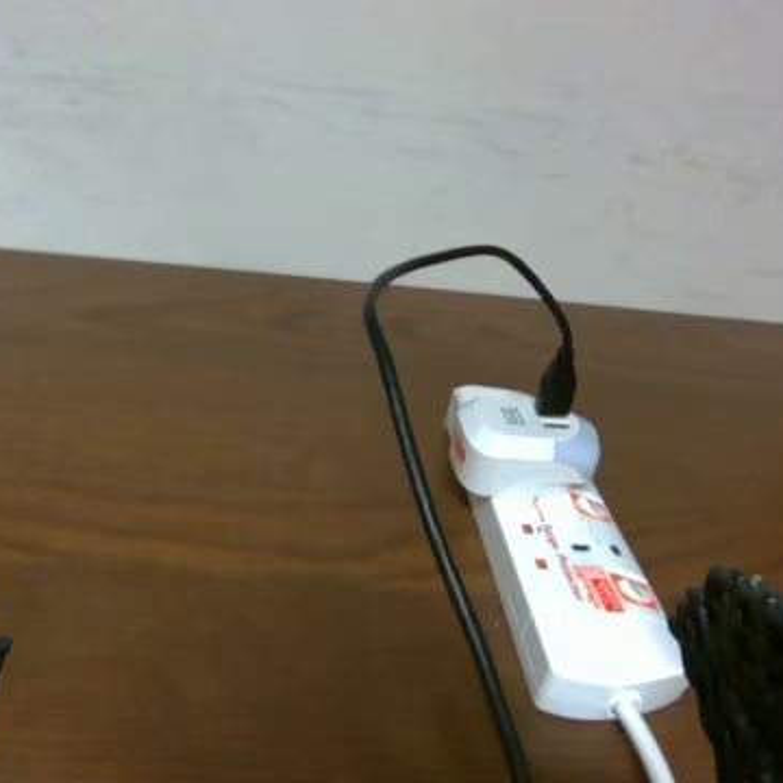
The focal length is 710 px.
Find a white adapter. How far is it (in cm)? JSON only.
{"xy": [590, 627], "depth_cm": 27.3}
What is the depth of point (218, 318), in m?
0.525
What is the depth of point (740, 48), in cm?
52.6
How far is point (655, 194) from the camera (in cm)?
58.1
